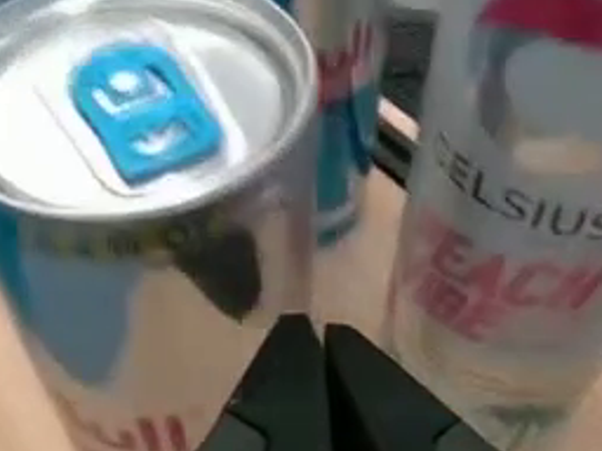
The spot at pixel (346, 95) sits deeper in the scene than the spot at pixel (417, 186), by 5.1 centimeters.
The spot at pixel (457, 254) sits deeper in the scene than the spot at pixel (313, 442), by 8.2 centimeters.
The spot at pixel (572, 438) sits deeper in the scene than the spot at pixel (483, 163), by 8.1 centimeters.
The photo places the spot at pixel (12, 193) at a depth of 10.1 centimeters.
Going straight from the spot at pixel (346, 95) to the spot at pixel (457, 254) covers 7.3 centimeters.
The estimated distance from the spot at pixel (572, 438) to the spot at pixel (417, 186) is 10.1 centimeters.
